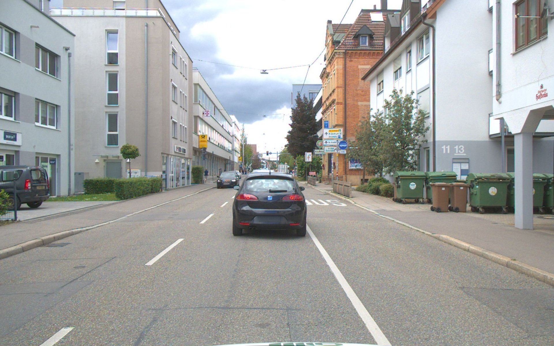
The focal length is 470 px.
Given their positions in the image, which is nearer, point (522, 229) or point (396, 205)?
point (522, 229)

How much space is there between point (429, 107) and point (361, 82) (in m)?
18.8

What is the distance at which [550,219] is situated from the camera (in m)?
14.9

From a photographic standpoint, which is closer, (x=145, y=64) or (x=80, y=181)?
(x=80, y=181)

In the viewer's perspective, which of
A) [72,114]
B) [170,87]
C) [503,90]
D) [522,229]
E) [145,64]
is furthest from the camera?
[170,87]

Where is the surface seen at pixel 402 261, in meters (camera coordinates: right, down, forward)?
(2.09, 1.50, 8.02)

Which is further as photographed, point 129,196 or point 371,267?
point 129,196

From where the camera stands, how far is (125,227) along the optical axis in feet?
43.5

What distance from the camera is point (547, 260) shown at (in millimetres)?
7738

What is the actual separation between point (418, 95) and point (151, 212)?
15.3 metres

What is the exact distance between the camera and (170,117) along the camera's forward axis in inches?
1396

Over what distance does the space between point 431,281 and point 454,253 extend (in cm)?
258

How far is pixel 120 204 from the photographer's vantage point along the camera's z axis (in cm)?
2037

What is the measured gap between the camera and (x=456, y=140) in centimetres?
2213

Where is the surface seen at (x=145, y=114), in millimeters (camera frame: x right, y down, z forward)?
(-9618, -3743, 32952)

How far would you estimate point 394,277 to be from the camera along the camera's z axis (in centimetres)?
684

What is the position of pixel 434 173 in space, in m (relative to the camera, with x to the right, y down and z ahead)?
(6.92, 0.15, 21.13)

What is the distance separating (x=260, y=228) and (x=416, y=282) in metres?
4.27

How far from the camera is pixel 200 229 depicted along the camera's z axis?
12.2 metres

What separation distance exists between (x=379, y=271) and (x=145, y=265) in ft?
12.3

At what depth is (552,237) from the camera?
10.3 m

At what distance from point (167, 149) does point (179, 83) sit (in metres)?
7.37

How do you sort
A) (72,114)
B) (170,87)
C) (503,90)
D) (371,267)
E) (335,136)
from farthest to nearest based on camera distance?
(335,136)
(170,87)
(72,114)
(503,90)
(371,267)
